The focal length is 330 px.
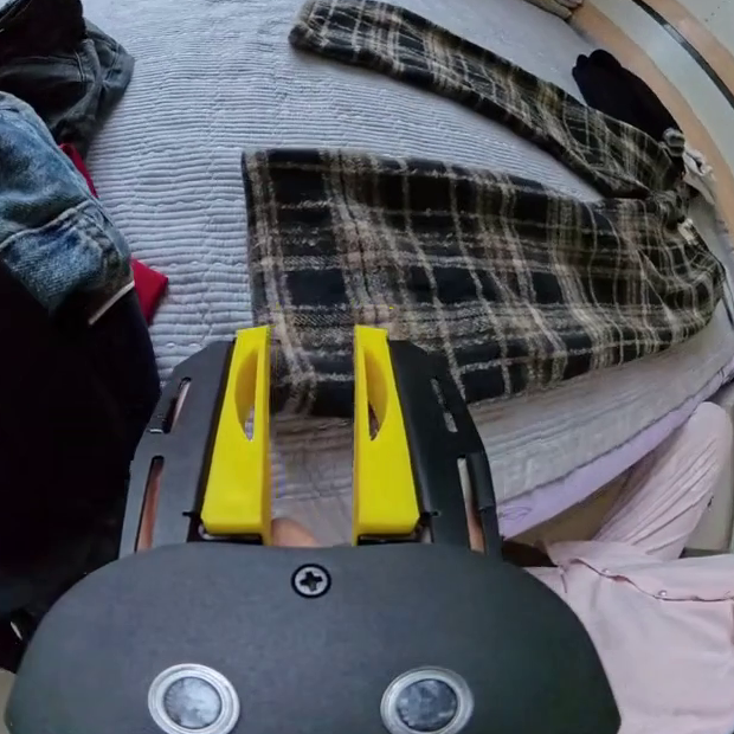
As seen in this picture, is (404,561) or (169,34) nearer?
(404,561)

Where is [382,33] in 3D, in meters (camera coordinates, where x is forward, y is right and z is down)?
(0.401, 0.052, -0.583)

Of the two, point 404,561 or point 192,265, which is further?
point 192,265

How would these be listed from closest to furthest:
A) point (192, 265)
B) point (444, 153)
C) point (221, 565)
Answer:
point (221, 565)
point (192, 265)
point (444, 153)

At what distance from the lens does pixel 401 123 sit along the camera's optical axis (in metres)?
0.38

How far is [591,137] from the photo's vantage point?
517 mm

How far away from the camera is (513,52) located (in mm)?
538

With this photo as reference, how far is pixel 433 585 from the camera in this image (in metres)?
0.05

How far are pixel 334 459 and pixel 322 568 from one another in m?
0.25

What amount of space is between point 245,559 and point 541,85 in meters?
0.86

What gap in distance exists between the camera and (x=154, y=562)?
1.87 inches

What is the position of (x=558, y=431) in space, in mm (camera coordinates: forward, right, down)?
(398, 249, 89)

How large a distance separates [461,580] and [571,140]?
0.77 m

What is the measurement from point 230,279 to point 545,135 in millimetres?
588

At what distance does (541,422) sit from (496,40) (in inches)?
34.16

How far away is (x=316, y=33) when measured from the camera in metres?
0.36

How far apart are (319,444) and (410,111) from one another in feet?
1.50

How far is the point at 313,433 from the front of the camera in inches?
11.69

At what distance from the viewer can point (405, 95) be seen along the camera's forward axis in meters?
0.39

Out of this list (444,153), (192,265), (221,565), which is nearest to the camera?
(221,565)

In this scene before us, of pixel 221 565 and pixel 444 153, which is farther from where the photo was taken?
pixel 444 153

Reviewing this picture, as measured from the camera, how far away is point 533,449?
381 millimetres

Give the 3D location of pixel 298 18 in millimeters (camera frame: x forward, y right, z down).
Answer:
(368, -99, -610)
